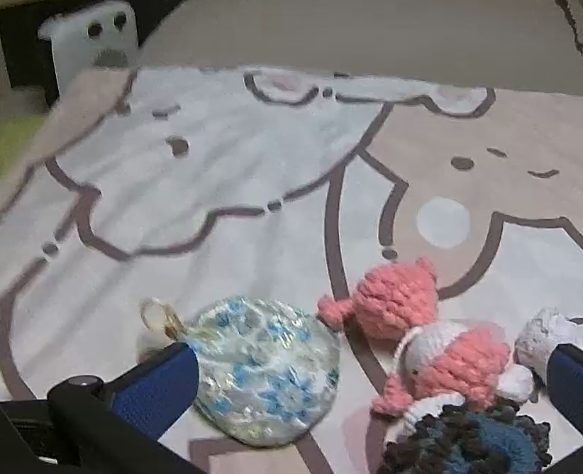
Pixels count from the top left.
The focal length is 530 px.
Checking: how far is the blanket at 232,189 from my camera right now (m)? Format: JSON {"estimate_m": 0.461}
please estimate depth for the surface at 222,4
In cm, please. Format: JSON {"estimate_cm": 91.1}
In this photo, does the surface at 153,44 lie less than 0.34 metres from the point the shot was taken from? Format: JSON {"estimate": false}
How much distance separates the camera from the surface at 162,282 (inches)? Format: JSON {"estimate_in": 14.7}
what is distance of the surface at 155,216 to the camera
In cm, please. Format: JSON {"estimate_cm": 43.2}
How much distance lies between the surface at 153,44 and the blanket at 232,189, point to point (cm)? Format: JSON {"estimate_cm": 43.7}
